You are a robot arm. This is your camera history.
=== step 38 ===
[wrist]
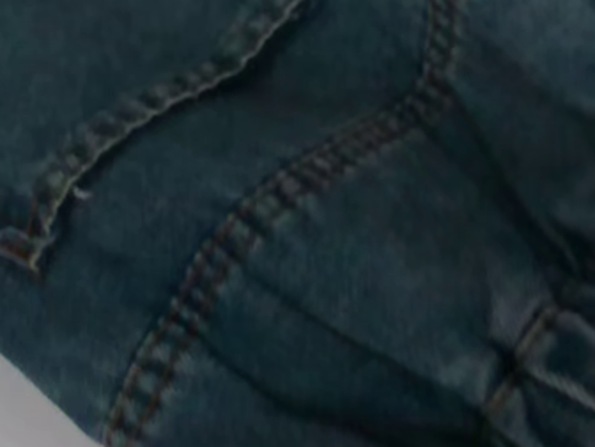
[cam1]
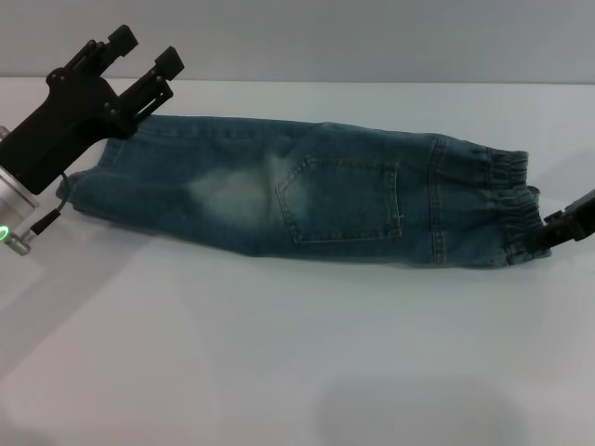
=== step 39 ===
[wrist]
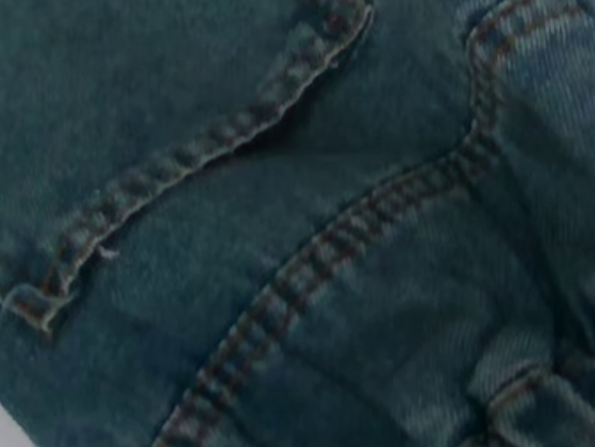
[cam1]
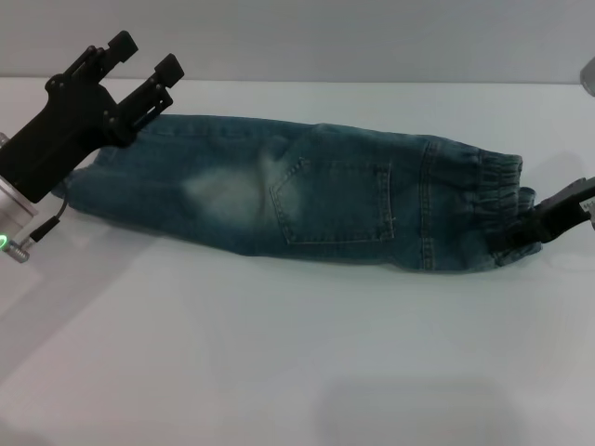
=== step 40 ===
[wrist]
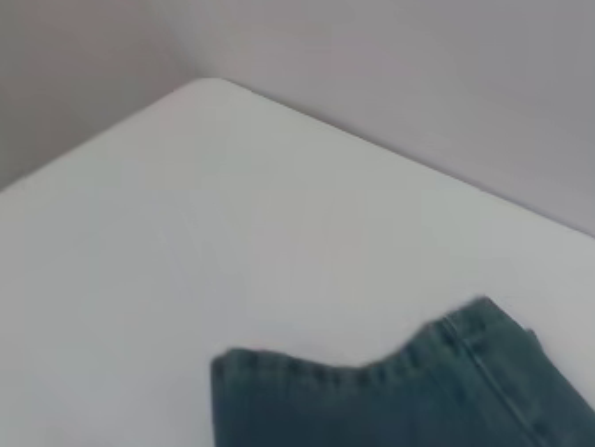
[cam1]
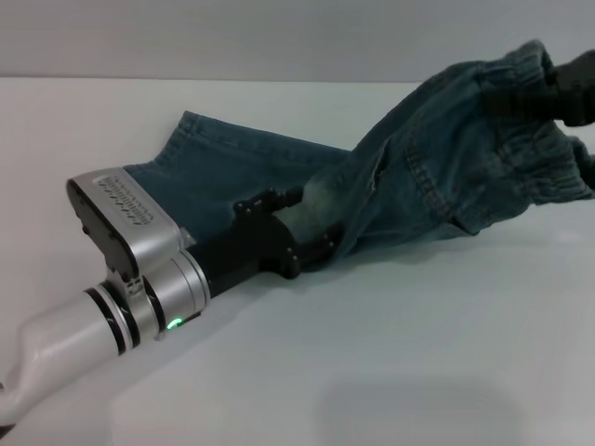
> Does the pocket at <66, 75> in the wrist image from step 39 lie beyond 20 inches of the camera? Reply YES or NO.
NO.
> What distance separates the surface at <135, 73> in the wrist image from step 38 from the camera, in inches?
About 10.8 inches.
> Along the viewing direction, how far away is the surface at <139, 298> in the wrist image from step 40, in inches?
About 27.7 inches.
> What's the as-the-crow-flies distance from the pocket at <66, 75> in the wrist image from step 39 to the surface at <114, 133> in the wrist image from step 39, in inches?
About 0.9 inches.
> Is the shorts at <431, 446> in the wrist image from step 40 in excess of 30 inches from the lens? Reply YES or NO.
NO.
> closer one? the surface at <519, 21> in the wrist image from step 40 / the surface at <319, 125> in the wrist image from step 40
The surface at <519, 21> in the wrist image from step 40.
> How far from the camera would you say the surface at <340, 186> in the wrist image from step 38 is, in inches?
About 9.9 inches.
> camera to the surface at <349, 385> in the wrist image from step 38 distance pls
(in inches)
About 9.4 inches.
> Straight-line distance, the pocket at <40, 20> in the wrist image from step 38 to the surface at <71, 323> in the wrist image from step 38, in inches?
About 3.3 inches.
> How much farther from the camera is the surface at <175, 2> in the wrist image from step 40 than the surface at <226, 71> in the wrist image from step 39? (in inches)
23.9 inches.
